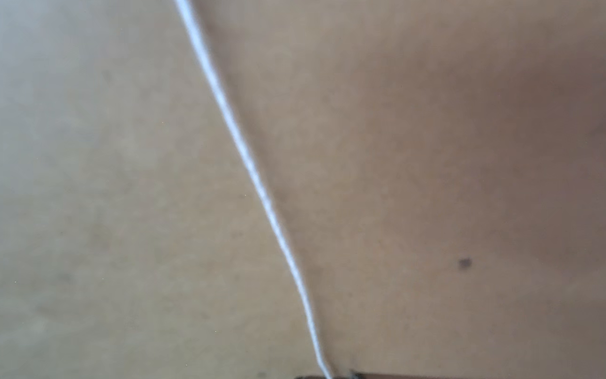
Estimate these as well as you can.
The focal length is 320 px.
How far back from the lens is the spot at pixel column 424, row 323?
It's roughly 9.2 centimeters from the lens.

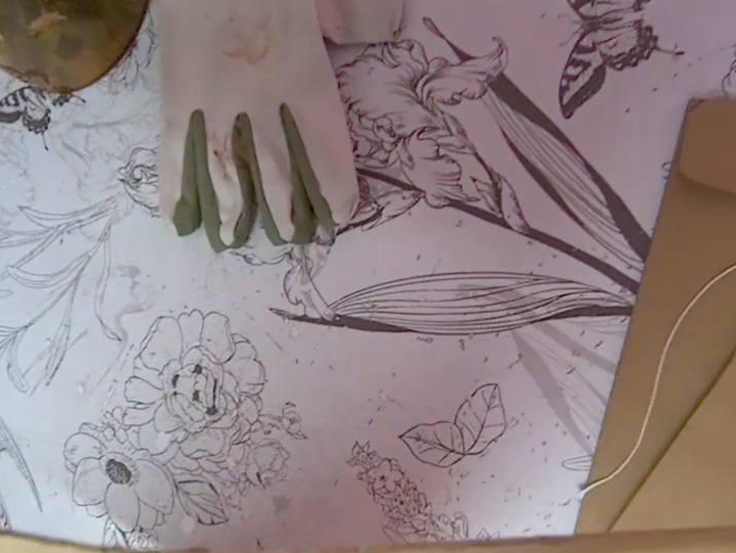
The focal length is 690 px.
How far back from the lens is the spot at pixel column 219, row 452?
It's roughly 44.9 centimeters from the lens.

